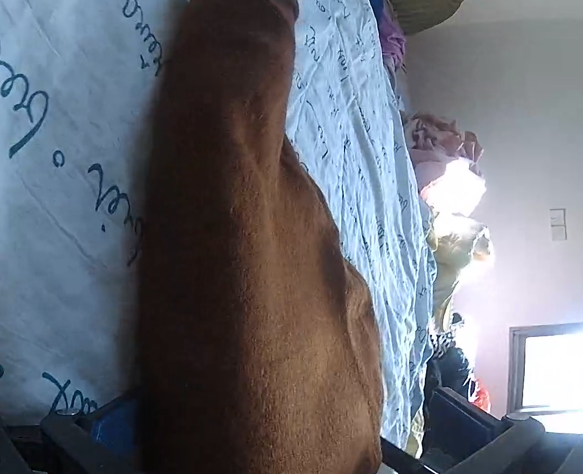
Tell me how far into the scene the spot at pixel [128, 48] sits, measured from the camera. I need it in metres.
0.14 m.
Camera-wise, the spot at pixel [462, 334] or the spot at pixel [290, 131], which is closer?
The spot at pixel [290, 131].
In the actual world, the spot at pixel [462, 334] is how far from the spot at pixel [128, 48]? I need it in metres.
1.38 m.
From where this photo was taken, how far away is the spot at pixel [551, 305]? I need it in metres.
1.97 m.
